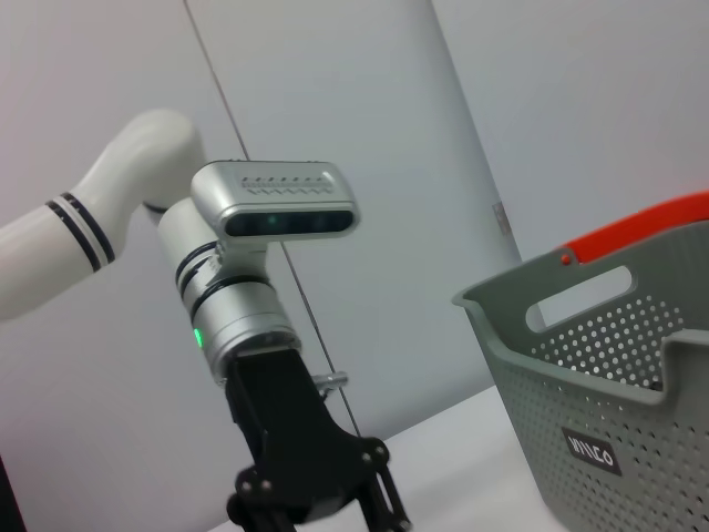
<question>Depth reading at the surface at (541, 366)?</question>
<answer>0.433 m.</answer>
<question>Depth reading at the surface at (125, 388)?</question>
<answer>0.824 m.</answer>
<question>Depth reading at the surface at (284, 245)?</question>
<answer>0.868 m.</answer>
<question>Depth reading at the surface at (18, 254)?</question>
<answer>0.467 m.</answer>
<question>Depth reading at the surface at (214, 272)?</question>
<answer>0.460 m.</answer>
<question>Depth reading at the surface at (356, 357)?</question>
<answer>0.899 m.</answer>
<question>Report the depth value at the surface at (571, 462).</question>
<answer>0.458 m.</answer>
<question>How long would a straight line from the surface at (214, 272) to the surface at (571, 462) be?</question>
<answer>0.275 m.</answer>
